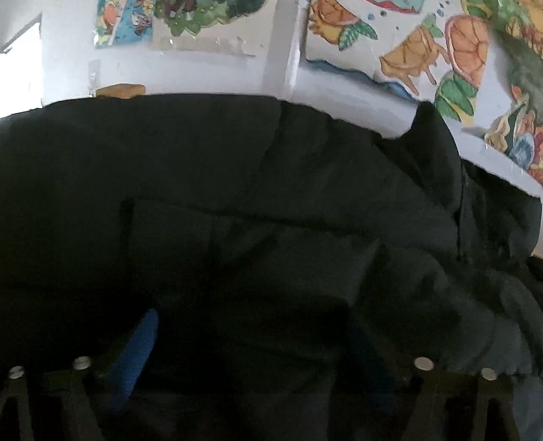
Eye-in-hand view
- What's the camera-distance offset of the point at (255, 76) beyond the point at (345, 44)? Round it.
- 8 cm
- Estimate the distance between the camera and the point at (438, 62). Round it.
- 25 cm
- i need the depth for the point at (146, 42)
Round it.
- 38 cm
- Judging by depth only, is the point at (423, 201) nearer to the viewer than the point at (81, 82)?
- yes
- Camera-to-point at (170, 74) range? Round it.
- 40 cm
